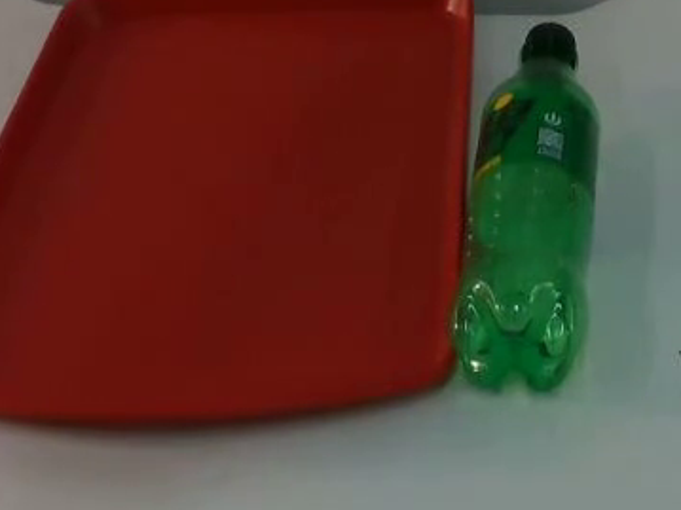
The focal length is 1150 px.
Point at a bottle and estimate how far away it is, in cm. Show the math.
Location: (518, 311)
Edge pixels: (471, 202), (593, 211)
Span in the image = √((593 − 471)² + (211 − 202)²) = 122 px
Physical span ≈ 5.6 cm
Distance = focal length × physical span ÷ span in the image = 1150 × 5.6 ÷ 122 = 52.8 cm
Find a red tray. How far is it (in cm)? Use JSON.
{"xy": [211, 226], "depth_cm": 60.0}
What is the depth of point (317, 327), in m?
0.548
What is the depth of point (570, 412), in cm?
50.8
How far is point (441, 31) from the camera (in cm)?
70.6
